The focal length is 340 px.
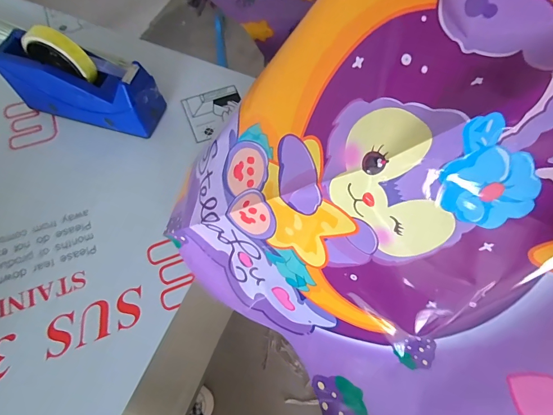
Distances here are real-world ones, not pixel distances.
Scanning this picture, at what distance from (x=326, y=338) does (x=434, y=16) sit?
0.303 metres

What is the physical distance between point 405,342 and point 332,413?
14.0 centimetres

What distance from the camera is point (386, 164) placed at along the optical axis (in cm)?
21.1

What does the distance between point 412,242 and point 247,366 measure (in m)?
0.736

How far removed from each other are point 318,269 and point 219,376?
0.661 meters

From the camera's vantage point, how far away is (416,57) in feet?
0.654

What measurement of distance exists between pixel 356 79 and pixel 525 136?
10.1 centimetres

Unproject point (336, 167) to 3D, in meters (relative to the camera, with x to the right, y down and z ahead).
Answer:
(0.041, -0.027, 0.233)

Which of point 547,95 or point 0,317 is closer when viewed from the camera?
point 547,95

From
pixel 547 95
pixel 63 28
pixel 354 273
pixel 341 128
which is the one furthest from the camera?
pixel 63 28

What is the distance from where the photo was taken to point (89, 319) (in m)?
0.414

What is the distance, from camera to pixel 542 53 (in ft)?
0.588

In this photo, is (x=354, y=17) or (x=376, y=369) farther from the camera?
(x=376, y=369)

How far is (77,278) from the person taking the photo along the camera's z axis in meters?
0.435

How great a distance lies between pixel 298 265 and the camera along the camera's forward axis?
31.2cm

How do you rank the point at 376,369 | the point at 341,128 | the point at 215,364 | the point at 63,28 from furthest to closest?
the point at 215,364 → the point at 63,28 → the point at 376,369 → the point at 341,128

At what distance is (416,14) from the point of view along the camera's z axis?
19.2 centimetres

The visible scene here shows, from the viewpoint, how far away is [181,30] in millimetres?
1381

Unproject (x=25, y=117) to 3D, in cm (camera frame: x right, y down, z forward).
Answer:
(-39.3, -14.0, 54.8)

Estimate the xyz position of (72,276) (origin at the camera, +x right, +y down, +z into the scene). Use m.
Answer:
(-0.258, 0.088, 0.436)

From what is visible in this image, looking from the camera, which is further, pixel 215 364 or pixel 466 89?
pixel 215 364

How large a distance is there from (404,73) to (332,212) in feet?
0.346

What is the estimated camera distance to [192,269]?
1.423 feet
